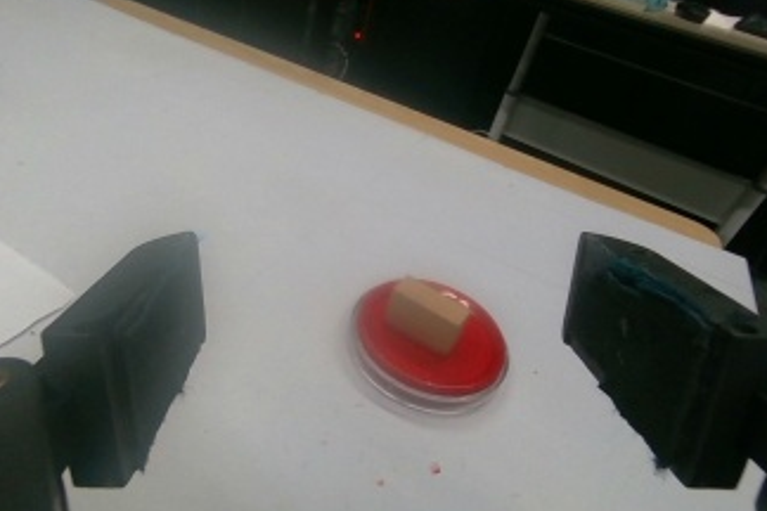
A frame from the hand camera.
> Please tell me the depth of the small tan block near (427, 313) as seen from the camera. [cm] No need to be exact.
24 cm
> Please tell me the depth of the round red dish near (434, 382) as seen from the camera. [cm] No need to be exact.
23 cm
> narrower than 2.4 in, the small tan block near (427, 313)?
yes
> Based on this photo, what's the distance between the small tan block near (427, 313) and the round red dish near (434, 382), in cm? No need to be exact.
3 cm
